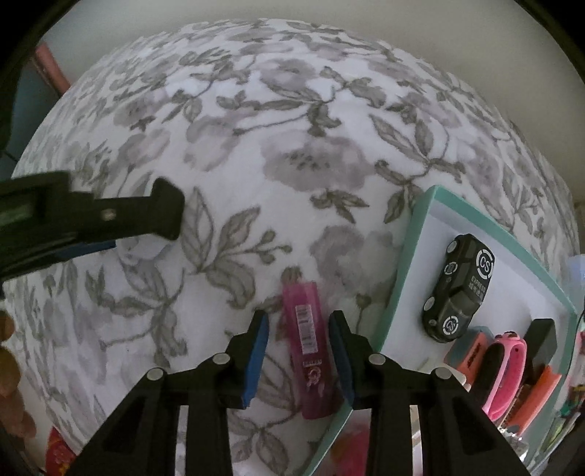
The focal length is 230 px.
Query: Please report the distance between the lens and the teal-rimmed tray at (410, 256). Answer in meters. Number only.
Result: 0.108
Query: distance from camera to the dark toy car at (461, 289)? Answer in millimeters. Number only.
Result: 102
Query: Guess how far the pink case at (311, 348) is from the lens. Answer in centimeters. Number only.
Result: 11.6
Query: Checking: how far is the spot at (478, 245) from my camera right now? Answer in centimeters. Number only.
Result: 10.6
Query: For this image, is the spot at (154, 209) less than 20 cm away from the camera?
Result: Yes
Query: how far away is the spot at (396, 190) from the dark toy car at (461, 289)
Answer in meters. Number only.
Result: 0.080
